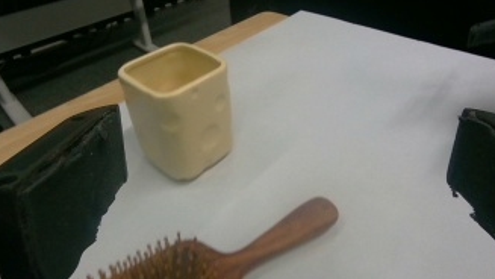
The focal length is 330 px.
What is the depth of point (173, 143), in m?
0.300
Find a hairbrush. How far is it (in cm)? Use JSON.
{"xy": [180, 263], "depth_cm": 24.4}
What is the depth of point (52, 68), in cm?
183.1
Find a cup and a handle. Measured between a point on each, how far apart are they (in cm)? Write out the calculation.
Cup: pixel (171, 132), depth: about 29.2 cm
Handle: pixel (312, 217), depth: about 28.2 cm
Difference in the image plane: about 14.3 cm
Depth difference = 29.2 - 28.2 = 1.0 cm
Distance = sqrt(difference in the image plane^2 + depth difference^2) = sqrt(14.3^2 + 1.0^2) = 14.3 cm
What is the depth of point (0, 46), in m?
1.432
